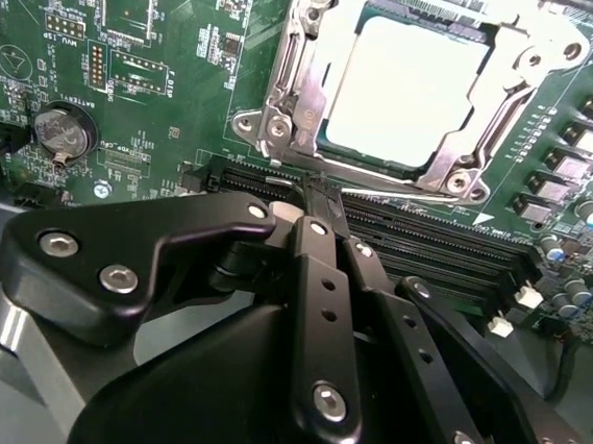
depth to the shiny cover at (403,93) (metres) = 0.134
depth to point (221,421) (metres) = 0.062
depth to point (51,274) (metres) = 0.067
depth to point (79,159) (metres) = 0.160
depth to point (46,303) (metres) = 0.068
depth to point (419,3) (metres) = 0.122
